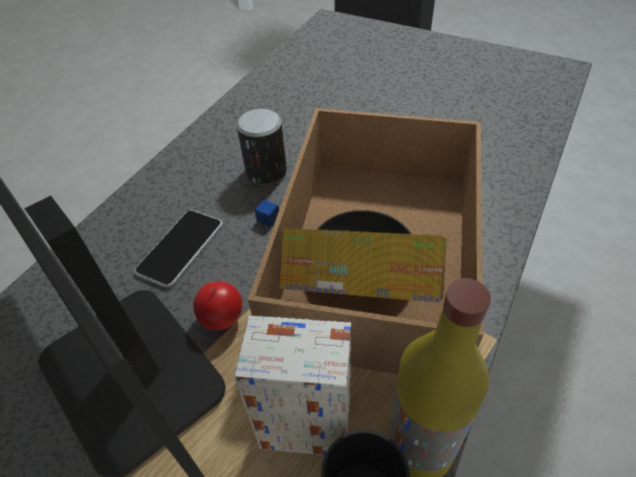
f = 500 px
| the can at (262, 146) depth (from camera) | 81.1 centimeters |
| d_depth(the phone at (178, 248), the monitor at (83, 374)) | 13.6 centimeters |
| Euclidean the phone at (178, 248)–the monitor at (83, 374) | 22.3 centimeters |
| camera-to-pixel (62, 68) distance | 243.8 centimeters |
